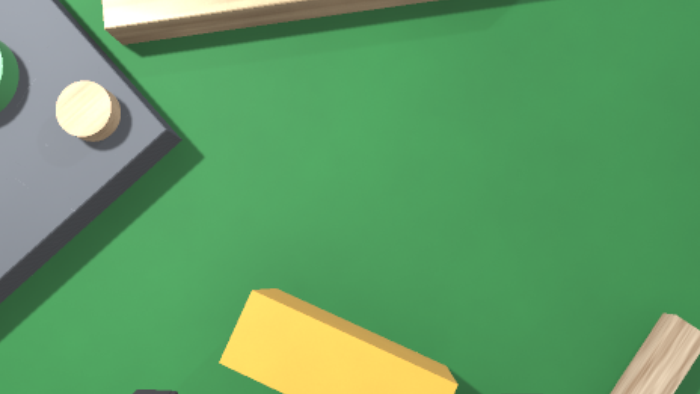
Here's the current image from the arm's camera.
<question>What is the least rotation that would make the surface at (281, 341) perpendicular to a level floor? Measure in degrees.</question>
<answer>90</answer>
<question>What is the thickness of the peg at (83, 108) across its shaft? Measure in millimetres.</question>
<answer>25</answer>
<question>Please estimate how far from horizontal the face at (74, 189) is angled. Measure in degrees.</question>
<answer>0</answer>
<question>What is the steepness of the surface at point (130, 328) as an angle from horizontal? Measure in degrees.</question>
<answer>0</answer>
